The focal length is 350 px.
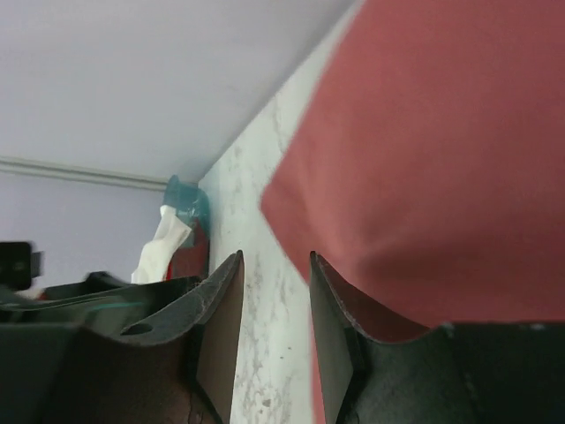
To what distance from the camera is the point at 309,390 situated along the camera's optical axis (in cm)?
33.2

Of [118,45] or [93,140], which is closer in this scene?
[118,45]

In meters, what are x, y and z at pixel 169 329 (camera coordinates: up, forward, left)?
(-0.025, 0.073, 0.024)

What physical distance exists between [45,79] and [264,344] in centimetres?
46.2

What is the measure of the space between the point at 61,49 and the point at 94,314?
1.173ft

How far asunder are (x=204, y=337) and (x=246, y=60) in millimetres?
416

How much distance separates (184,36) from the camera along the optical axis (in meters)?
0.386

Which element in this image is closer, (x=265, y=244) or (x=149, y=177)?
(x=265, y=244)

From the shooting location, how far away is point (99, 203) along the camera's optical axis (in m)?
0.849

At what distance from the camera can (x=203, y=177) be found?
0.853 metres

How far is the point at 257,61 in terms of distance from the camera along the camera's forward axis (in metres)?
0.428

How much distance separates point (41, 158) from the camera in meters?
0.755

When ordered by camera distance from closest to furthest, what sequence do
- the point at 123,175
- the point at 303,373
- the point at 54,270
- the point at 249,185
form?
the point at 303,373 < the point at 249,185 < the point at 54,270 < the point at 123,175

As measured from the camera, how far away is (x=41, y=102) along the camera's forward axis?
0.527m

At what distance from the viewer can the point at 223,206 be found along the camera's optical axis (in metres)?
0.664

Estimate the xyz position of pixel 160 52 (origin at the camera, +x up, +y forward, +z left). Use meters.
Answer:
(0.194, 0.414, 0.146)

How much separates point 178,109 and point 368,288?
0.480 meters
